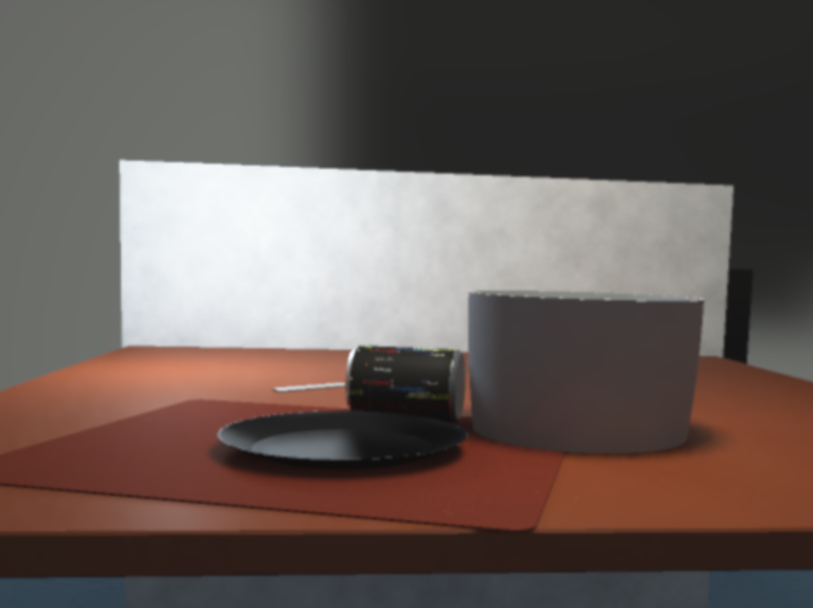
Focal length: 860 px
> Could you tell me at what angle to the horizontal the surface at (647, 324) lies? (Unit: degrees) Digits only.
89
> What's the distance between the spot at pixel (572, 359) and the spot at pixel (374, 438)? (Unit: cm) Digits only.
19
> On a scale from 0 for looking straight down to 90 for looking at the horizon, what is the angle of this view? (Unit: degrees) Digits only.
87
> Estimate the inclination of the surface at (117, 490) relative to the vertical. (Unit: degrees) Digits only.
87
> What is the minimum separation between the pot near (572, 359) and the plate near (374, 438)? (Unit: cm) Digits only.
3
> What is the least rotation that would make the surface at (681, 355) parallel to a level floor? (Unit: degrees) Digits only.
87
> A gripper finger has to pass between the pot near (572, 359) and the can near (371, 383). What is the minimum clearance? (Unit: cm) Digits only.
1
